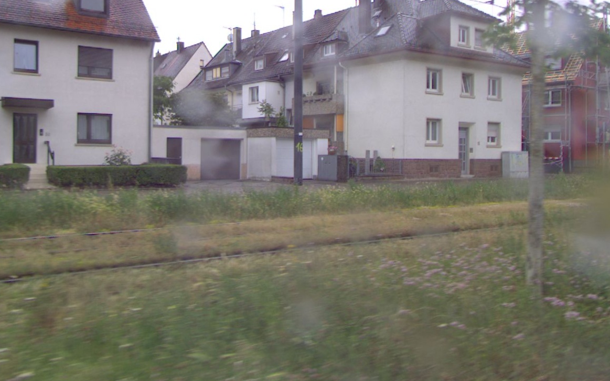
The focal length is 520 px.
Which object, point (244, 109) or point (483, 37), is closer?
point (483, 37)

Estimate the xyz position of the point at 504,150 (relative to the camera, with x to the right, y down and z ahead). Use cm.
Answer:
(1216, -248, 3388)

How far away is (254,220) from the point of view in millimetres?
10473

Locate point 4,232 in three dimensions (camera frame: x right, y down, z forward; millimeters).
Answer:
(-5227, 732, 8473)

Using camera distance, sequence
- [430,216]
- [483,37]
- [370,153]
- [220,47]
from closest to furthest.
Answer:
[430,216] → [370,153] → [483,37] → [220,47]

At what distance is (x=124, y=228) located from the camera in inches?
370

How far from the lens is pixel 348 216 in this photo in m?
11.7

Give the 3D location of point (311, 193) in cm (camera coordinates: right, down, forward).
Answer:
(14, 8, 1423)

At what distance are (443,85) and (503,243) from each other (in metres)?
26.1

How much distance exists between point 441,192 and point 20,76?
16421 mm

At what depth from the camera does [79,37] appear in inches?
811

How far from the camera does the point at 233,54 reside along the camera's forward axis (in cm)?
4528

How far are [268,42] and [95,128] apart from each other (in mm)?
23560

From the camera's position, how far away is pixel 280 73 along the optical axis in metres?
36.9

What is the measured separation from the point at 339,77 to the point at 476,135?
8921 mm

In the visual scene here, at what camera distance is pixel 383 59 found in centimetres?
2932

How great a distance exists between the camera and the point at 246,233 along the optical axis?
356 inches

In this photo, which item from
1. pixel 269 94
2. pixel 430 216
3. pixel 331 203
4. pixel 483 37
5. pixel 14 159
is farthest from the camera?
pixel 269 94

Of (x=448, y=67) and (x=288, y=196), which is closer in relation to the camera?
(x=288, y=196)

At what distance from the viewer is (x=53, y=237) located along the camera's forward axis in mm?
8360

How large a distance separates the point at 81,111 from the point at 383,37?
17.0m

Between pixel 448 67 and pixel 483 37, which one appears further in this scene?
pixel 483 37

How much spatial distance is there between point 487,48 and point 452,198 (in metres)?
19.7
